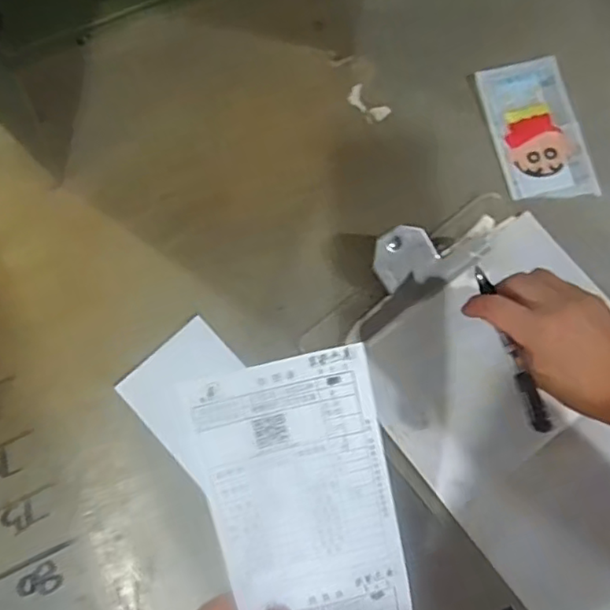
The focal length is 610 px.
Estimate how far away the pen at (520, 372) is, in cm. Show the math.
Edges: (482, 269), (546, 433)
Real size parallel to the image plane ≈ 13.3 cm
Apparent size = sqrt((546 - 482)^2 + (433 - 269)^2) = 176 px
Distance = focal length * real size / apparent size = 610 * 13.3 / 176 = 46.1 cm
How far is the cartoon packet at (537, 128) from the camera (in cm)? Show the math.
Edges: (513, 64), (557, 198)
Real size parallel to the image plane ≈ 13.2 cm
Apparent size = sqrt((557 - 513)^2 + (198 - 64)^2) = 141 px
Distance = focal length * real size / apparent size = 610 * 13.2 / 141 = 57.1 cm
